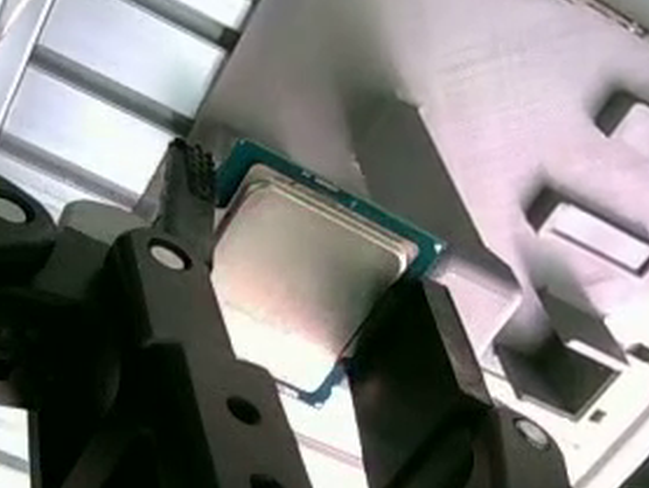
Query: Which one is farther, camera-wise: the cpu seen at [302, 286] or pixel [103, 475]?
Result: The cpu seen at [302, 286].
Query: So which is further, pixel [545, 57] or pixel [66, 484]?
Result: Pixel [545, 57].
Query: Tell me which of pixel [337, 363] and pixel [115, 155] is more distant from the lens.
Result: Pixel [115, 155].
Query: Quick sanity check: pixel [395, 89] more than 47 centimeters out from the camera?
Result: No.
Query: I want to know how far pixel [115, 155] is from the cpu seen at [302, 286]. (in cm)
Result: 25.1 centimeters.
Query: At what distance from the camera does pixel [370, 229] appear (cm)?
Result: 14.8 centimeters.
